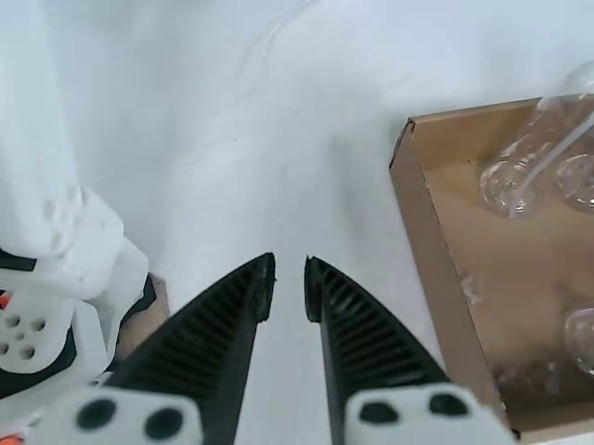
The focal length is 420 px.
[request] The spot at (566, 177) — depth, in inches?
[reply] 10.7 inches
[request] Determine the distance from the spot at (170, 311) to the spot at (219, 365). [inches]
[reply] 6.5 inches
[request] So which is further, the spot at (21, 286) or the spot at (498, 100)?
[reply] The spot at (498, 100)
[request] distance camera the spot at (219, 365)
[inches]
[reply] 3.6 inches
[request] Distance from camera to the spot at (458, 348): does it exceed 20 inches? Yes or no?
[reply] No
